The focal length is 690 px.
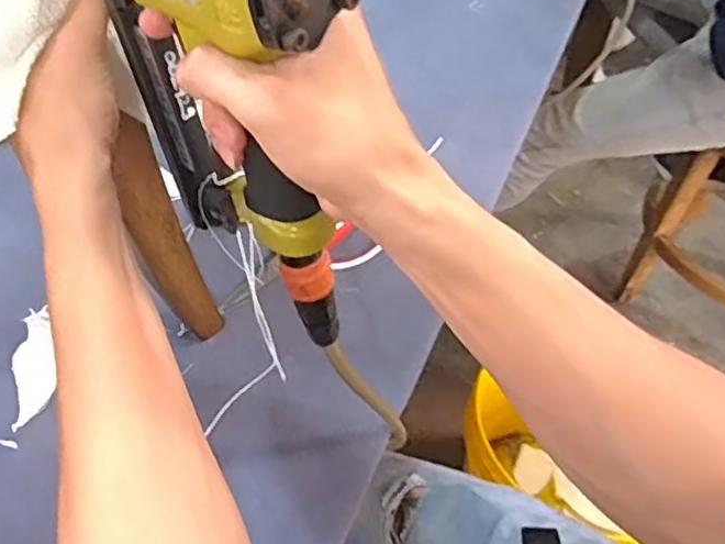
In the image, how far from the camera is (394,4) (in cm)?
96.5

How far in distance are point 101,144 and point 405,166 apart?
0.472ft

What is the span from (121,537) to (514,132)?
0.675 m

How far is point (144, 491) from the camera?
0.857 feet

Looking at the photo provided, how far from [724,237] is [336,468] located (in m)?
1.459

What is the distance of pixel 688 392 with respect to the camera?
0.318 metres

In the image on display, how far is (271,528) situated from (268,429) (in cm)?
7.5

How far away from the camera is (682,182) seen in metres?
1.347

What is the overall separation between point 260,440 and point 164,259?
0.564 ft

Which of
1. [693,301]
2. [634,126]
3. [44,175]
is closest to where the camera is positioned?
[44,175]

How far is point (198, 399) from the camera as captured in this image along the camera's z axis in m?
0.583

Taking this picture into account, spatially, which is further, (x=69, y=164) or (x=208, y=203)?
(x=208, y=203)

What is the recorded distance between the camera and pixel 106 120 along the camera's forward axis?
0.311 metres

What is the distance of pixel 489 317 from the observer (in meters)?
0.308

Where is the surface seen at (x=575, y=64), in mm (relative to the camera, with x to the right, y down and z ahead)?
(515, -524, 1813)

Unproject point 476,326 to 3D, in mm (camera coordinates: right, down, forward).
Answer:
(47, 23, 316)

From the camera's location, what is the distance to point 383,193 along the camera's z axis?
11.00 inches

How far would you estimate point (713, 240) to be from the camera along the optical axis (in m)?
1.745

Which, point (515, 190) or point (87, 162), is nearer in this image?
point (87, 162)

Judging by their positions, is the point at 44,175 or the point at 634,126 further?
the point at 634,126

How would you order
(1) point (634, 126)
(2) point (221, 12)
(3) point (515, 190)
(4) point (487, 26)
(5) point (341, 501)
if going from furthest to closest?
1. (3) point (515, 190)
2. (1) point (634, 126)
3. (4) point (487, 26)
4. (5) point (341, 501)
5. (2) point (221, 12)

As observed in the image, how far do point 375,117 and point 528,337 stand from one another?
11.3cm

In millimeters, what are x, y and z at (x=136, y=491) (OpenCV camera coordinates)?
(-87, 84, 260)
